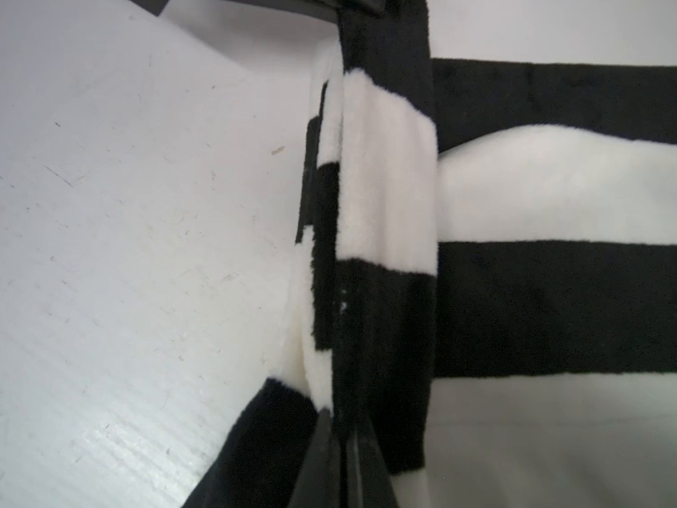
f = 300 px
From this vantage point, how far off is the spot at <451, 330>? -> Around 140 mm.
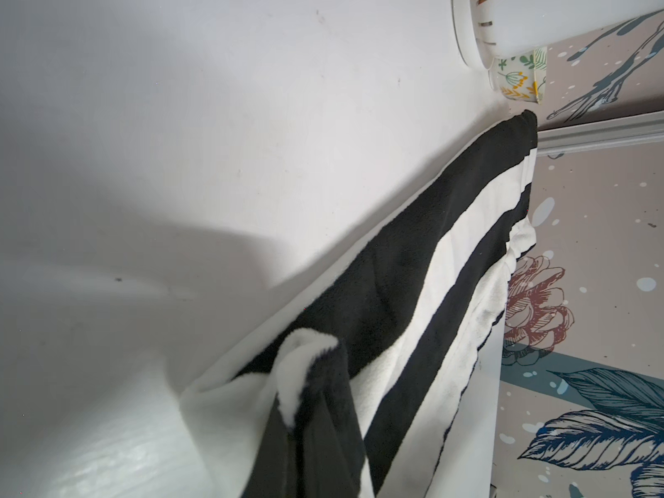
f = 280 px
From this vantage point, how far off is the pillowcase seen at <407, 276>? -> Around 194 mm.
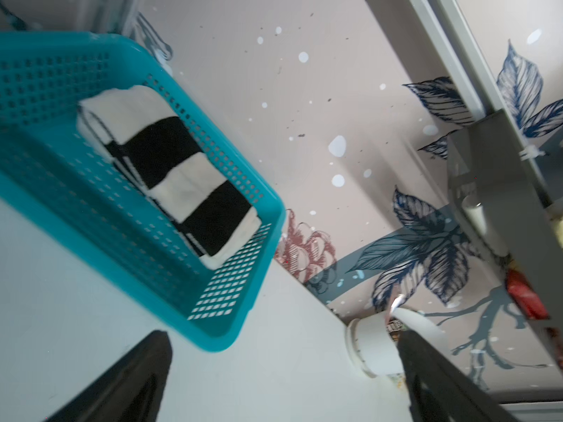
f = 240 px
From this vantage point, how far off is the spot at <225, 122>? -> Around 406 mm.
